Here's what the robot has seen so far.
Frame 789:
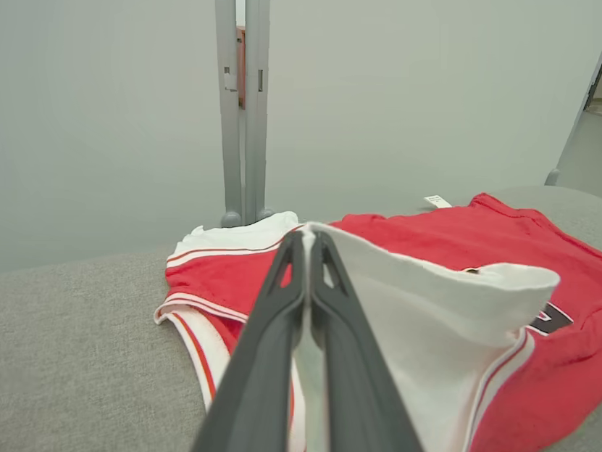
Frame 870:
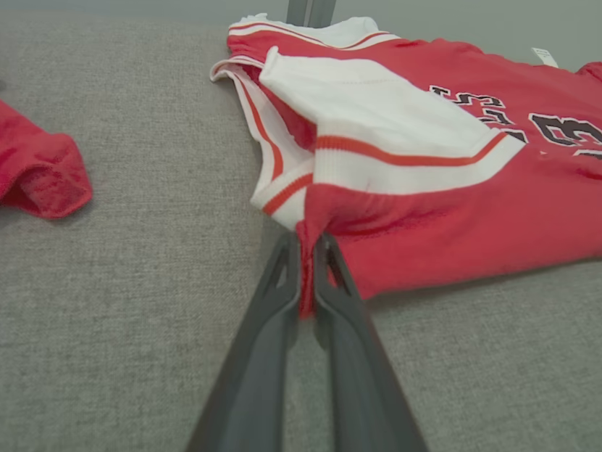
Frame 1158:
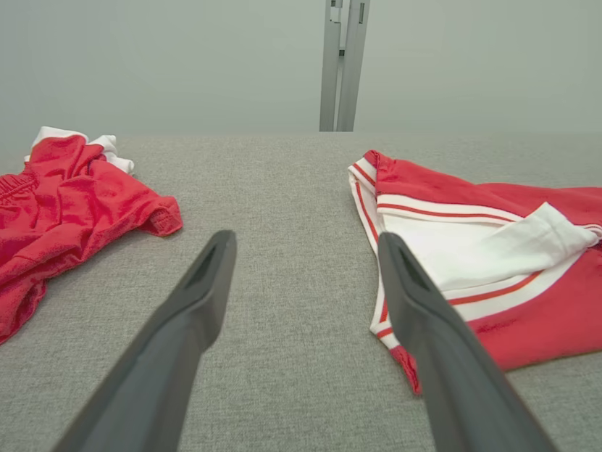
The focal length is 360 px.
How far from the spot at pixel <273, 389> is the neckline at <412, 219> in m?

0.168

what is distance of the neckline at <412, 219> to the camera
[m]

0.283

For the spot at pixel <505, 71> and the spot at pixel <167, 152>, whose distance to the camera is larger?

spot at pixel <505, 71>

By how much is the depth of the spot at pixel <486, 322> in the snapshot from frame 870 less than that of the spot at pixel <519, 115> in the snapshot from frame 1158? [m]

0.687

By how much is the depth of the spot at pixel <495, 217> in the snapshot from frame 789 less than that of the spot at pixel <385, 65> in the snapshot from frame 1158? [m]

0.289

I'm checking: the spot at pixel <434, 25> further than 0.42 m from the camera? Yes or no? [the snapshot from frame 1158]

yes

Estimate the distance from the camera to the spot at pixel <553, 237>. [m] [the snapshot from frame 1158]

0.238

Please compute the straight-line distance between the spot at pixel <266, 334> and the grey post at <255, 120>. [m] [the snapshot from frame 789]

0.601

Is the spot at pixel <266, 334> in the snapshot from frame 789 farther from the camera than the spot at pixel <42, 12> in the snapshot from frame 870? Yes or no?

no

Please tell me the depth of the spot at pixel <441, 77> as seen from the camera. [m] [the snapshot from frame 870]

0.276

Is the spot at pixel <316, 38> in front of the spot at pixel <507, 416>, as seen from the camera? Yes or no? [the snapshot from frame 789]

no

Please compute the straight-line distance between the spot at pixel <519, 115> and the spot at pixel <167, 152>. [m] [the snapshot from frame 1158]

0.816

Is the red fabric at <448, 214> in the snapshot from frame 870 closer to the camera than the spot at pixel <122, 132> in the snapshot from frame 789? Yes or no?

yes

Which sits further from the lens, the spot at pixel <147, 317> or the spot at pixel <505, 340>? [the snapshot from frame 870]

spot at pixel <505, 340>

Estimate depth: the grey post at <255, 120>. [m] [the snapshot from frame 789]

0.629

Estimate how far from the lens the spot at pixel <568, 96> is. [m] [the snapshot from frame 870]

0.300

